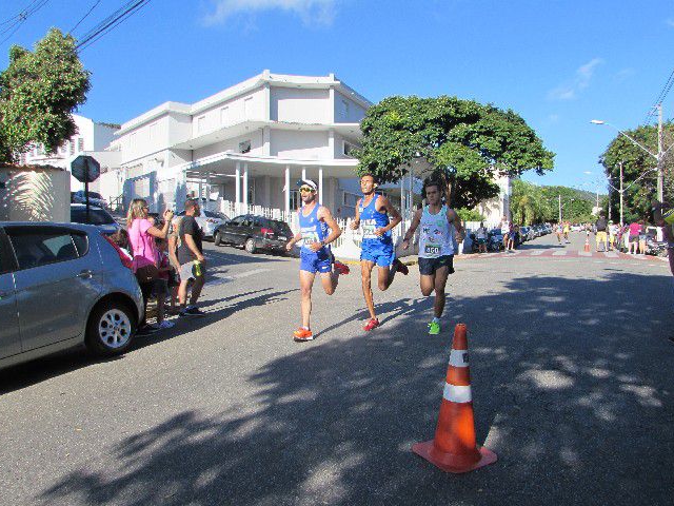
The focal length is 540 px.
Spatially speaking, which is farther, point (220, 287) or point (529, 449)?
point (220, 287)

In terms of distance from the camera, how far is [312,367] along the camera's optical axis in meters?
5.27

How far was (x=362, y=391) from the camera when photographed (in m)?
4.49

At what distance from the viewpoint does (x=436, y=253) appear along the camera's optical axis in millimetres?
6430

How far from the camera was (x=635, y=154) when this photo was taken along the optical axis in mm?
54107

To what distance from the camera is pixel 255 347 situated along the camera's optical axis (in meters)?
6.26

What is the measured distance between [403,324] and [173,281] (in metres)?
3.31

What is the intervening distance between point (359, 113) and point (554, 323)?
3189cm

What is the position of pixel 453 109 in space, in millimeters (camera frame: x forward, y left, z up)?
(26854, -5799, 7158)

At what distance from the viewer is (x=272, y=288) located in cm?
1130

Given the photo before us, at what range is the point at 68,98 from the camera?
53.6ft

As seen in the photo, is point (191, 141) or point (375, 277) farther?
point (191, 141)

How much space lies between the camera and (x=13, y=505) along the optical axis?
9.91 feet

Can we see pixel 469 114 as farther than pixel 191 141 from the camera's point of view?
No

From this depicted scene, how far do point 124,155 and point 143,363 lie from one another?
144ft

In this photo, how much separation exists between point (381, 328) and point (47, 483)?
4324mm

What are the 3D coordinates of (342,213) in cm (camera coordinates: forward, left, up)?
(3462, -38, 253)

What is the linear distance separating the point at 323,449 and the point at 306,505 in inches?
25.0

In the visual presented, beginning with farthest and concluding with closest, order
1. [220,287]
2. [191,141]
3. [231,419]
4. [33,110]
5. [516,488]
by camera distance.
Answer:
[191,141], [33,110], [220,287], [231,419], [516,488]

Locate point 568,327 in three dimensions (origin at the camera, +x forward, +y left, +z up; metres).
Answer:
(6.80, -2.93, -0.94)

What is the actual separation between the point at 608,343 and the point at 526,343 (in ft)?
3.09

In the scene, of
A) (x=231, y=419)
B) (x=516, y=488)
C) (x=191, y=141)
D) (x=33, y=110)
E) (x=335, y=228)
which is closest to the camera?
(x=516, y=488)

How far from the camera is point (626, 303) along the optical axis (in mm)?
8756
